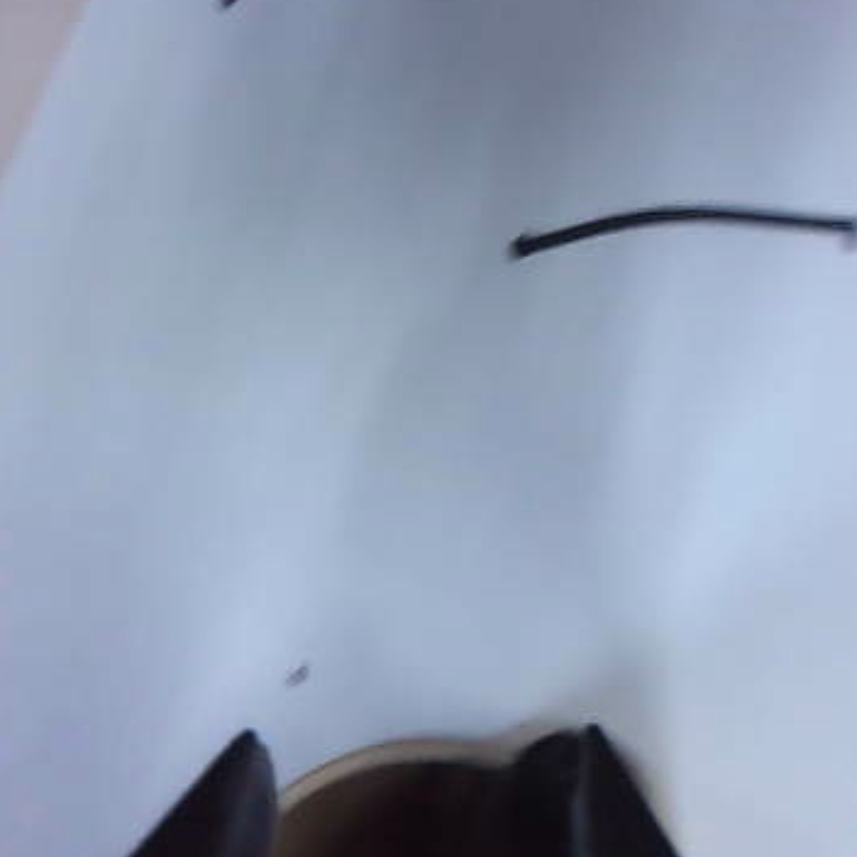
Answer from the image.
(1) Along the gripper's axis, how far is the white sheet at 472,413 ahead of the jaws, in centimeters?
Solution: 14 centimeters.
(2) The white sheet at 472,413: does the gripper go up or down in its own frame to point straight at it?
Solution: Down.
